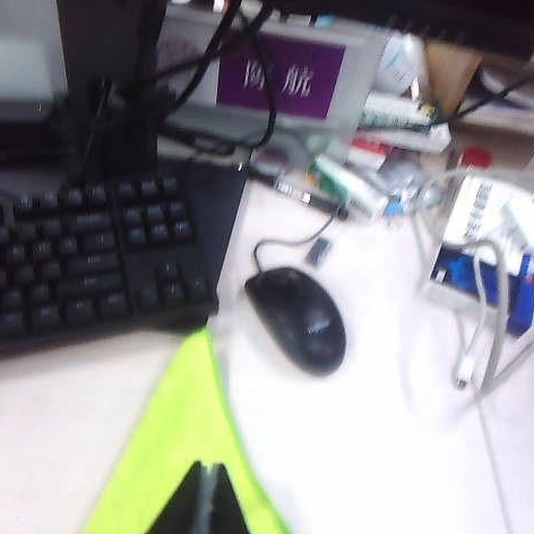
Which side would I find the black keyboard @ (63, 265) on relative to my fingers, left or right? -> left
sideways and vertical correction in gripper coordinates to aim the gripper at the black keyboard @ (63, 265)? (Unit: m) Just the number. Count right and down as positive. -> (-0.147, 0.118)
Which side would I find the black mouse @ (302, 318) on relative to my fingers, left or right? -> right
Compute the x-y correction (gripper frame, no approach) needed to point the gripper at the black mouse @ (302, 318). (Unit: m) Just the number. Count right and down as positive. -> (0.042, 0.160)
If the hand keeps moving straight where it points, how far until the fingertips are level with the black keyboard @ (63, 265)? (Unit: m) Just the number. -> 0.288
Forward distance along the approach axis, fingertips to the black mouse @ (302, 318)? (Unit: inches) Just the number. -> 10.9
